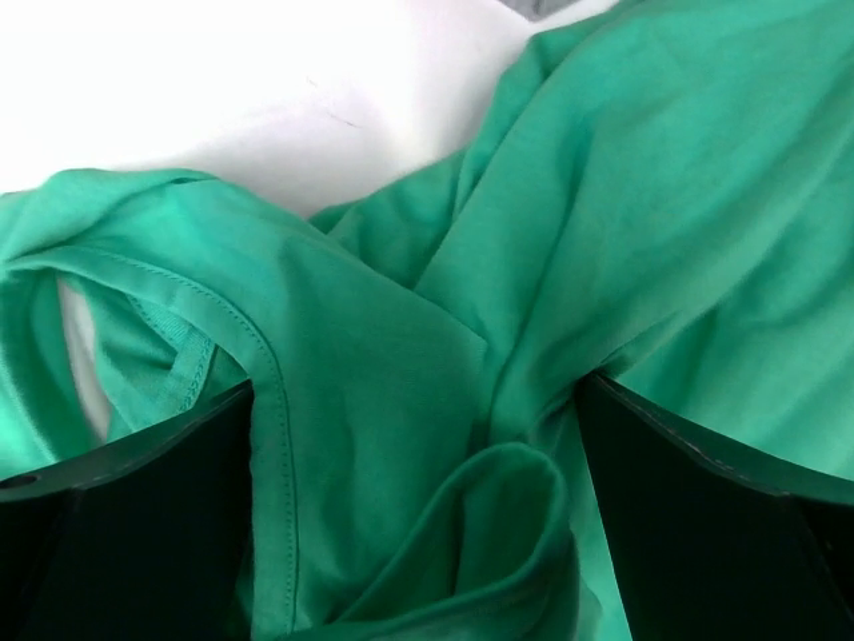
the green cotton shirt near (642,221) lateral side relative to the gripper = right
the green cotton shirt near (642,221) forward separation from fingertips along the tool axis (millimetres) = 29
